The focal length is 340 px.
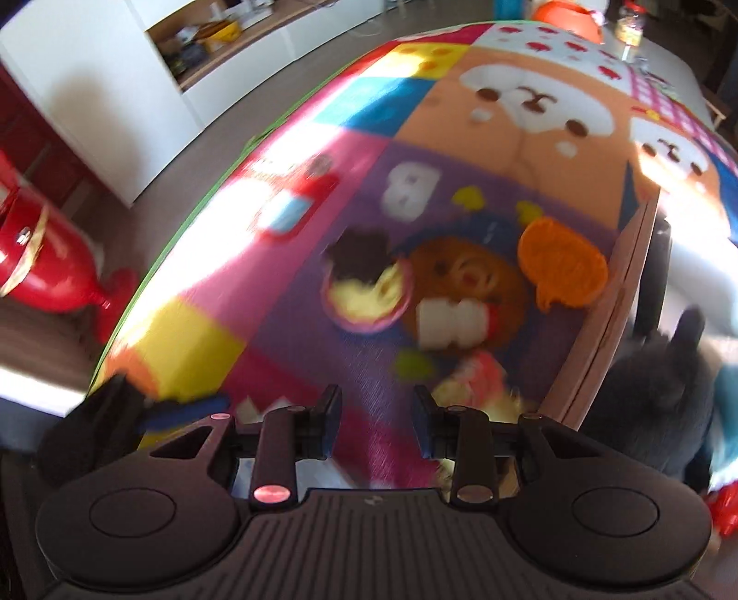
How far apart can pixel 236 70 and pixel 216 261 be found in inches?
54.88

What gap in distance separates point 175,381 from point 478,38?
486 mm

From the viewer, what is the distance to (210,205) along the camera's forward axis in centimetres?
28.4

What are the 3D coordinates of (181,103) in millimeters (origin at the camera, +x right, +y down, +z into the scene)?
(-760, -824, 1027)

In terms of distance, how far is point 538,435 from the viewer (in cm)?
7.5

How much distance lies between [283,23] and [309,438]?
174.4cm

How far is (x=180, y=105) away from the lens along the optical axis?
1.028m

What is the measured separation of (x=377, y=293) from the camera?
0.192 m

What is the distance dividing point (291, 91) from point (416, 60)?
117.2 cm

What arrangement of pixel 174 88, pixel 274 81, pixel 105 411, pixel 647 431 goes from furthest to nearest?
pixel 274 81, pixel 174 88, pixel 105 411, pixel 647 431

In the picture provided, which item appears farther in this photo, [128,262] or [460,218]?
[128,262]

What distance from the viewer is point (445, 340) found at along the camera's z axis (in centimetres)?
20.0

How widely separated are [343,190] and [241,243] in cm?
9.0

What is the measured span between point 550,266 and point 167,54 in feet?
5.326

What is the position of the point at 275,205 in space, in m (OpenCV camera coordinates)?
(-0.079, -0.085, 0.264)

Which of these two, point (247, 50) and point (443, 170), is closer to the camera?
point (443, 170)

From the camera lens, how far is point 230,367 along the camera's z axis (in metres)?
0.213

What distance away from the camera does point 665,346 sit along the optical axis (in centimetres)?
12.0

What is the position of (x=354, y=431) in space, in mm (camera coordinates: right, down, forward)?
(-11, 69, 188)

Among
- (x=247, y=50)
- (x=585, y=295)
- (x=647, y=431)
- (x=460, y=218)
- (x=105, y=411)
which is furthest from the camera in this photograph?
(x=247, y=50)

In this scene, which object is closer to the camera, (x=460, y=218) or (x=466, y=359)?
(x=466, y=359)

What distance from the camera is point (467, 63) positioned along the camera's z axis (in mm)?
290

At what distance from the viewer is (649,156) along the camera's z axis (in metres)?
0.217
